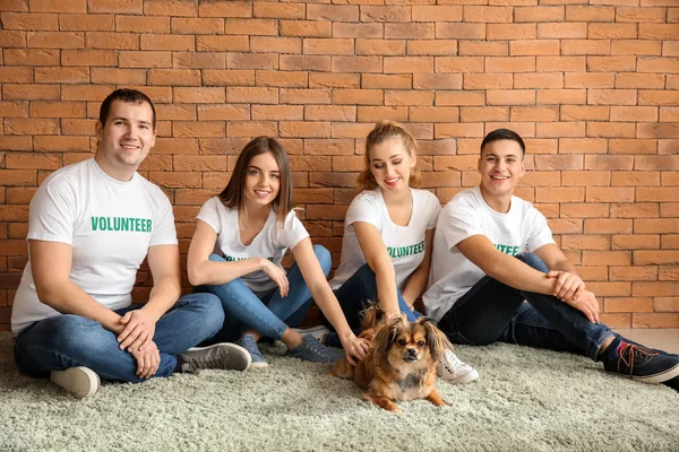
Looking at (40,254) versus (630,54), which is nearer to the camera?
(40,254)

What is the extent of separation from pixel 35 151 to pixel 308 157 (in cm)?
141

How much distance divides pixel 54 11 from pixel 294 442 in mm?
2544

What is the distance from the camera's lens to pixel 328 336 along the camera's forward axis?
9.63 ft

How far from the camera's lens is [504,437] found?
74.8 inches

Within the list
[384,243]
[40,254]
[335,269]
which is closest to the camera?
[40,254]

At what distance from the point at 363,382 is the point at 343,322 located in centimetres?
28

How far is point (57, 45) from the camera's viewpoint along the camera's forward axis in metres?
3.19

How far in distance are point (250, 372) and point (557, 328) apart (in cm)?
127

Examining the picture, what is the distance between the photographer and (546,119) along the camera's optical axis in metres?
3.39

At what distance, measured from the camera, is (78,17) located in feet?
10.4

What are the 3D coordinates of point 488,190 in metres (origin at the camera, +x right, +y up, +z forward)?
(0.70, 0.17, 2.96)

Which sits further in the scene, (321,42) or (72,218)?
(321,42)

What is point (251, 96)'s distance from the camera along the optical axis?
3297 millimetres

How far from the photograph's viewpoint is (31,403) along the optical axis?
2.13 metres

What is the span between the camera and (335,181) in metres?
3.39

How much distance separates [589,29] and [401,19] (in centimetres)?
101

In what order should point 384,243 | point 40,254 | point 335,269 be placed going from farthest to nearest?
point 335,269 > point 384,243 > point 40,254

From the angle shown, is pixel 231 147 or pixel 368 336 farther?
pixel 231 147

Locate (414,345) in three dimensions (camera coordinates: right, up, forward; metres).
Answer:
(0.25, -0.40, 2.08)

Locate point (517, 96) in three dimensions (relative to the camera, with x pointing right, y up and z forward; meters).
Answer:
(0.96, 0.70, 3.37)

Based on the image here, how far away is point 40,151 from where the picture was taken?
323 cm

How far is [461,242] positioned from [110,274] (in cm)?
148
